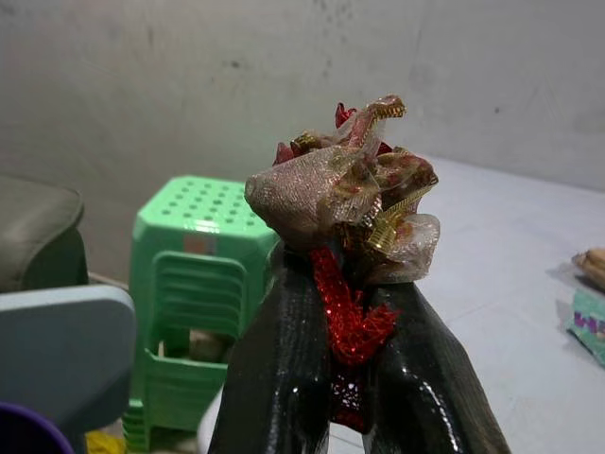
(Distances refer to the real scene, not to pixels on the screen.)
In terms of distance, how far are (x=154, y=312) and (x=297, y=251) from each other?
73.7 centimetres

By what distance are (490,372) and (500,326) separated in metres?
0.06

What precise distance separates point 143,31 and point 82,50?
0.18 meters

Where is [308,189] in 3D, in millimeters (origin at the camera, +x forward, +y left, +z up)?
(73, 0, 7)

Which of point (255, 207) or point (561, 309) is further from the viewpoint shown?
point (561, 309)

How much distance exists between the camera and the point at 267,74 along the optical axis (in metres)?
0.86

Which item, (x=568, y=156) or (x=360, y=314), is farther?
(x=568, y=156)

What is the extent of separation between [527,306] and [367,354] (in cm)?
31.4

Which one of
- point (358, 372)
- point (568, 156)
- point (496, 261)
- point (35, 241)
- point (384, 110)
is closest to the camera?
point (358, 372)

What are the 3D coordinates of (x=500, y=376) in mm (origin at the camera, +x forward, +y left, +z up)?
(238, -121, -94)

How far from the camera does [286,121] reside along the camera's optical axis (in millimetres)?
883

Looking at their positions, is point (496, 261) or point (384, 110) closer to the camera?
point (384, 110)

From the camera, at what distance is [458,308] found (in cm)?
30.0

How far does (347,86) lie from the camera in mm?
838

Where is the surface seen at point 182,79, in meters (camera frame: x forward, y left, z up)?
(0.899, 0.293, 0.347)

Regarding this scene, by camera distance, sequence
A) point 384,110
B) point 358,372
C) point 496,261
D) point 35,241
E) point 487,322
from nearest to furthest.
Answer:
1. point 358,372
2. point 384,110
3. point 487,322
4. point 496,261
5. point 35,241

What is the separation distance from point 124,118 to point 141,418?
71.0 cm

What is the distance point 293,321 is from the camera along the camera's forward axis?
0.06 meters

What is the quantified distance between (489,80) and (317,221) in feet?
3.06

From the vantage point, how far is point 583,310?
0.30m

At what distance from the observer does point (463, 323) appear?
0.28 meters

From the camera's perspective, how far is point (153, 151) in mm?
989

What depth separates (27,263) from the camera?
639 mm
